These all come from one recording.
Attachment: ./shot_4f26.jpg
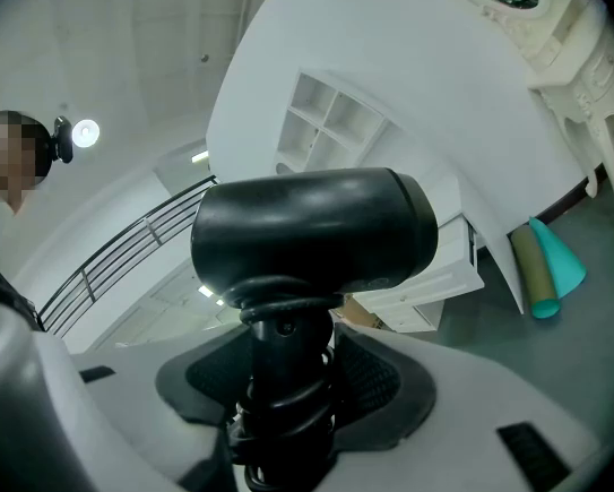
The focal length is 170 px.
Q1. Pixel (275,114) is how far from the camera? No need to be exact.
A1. 1.4 metres.

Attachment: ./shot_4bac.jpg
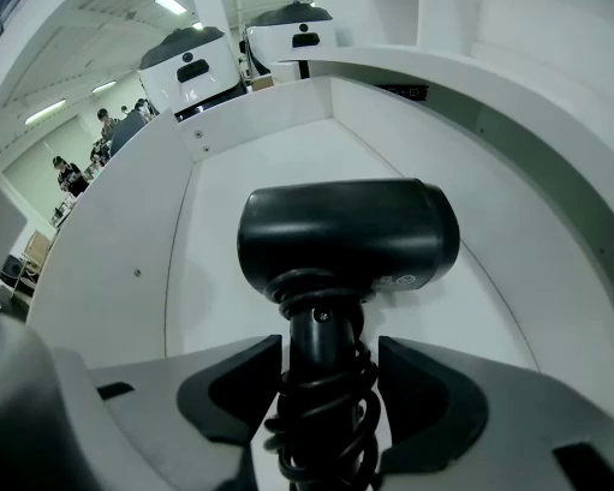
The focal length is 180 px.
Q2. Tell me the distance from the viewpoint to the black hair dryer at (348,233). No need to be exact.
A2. 0.1 metres from the camera.

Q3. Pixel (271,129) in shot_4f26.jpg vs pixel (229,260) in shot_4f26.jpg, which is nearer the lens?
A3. Going with pixel (229,260) in shot_4f26.jpg.

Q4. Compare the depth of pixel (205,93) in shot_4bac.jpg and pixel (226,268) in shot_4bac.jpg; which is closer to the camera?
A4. pixel (226,268) in shot_4bac.jpg

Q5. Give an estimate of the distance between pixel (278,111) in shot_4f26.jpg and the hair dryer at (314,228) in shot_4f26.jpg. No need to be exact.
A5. ~1.8 metres

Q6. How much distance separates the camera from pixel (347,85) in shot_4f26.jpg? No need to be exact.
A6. 0.8 metres.

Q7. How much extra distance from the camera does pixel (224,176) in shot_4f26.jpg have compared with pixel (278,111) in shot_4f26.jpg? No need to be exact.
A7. Roughly 1.5 metres.

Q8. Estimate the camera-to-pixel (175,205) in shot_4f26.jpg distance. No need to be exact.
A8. Maybe 2.7 metres.

